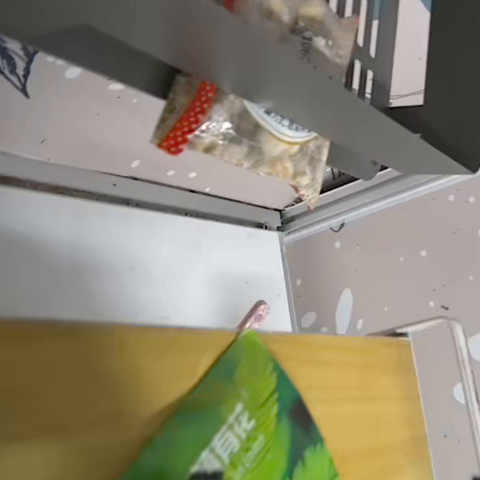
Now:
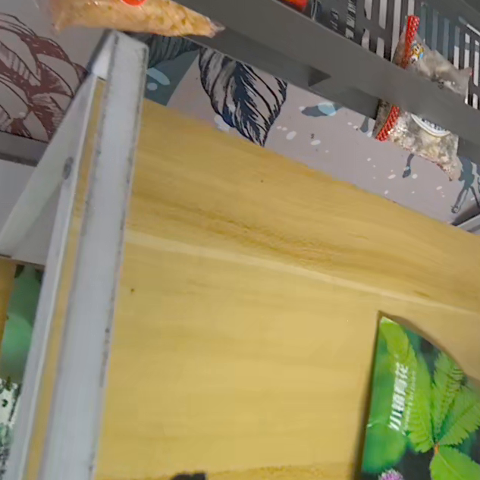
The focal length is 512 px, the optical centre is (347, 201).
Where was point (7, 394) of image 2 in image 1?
out of view
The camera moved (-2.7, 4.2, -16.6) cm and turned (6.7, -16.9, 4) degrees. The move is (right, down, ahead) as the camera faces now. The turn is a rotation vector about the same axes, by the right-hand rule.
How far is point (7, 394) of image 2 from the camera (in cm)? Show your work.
Same point in image 1: out of view, so can't triangulate
Depth ≈ 27.1 cm
